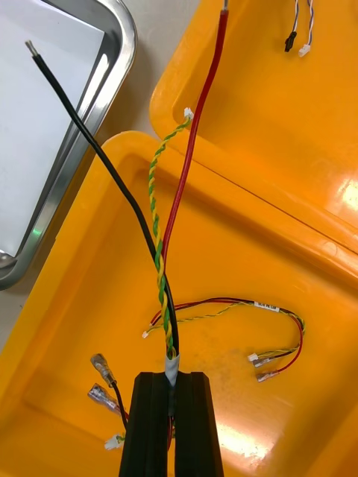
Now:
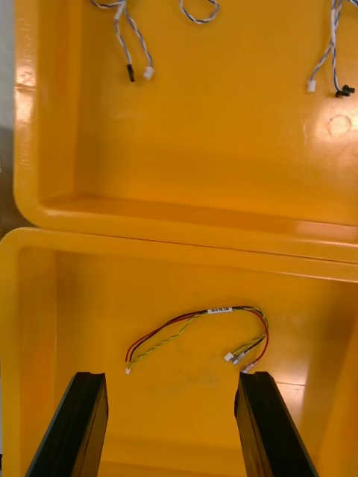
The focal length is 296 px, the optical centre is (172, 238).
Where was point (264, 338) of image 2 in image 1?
[294, 352]
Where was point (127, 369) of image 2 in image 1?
[146, 333]
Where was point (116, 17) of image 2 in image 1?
out of view
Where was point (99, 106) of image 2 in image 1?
[242, 61]
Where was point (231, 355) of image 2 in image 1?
[256, 357]
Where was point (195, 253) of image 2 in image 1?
[300, 231]
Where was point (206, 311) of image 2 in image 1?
[252, 302]
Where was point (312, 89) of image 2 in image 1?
out of view
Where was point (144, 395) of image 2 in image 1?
[149, 366]
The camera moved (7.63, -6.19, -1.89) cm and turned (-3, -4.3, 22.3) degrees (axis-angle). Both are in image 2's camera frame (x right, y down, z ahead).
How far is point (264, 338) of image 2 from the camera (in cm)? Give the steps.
Match in image 1: (294, 352)
Lens distortion: small
With the camera's turn undone = (294, 352) rotated by (3, 4.3, -22.3) degrees = (351, 279)
Parallax in x = 351 - 264 = 87 px
Pixels from centre = 351 - 172 = 179 px
Depth = (focal length * move right - pixels from centre * move ahead) / parallax = (296 * 7.63 - 179 * (-1.89)) / 87 = (2258.48 - (-338.31)) / 87 = 2596.79 / 87 = 29.8 cm
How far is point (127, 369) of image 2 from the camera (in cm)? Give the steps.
Match in image 1: (146, 333)
Lens distortion: small
With the camera's turn undone = (146, 333) rotated by (3, 4.3, -22.3) degrees = (202, 315)
Parallax in x = 202 - 127 = 75 px
Pixels from centre = 202 - 172 = 30 px
Depth = (focal length * move right - pixels from centre * move ahead) / parallax = (296 * 7.63 - 30 * (-1.89)) / 75 = (2258.48 - (-56.7)) / 75 = 2315.18 / 75 = 30.9 cm
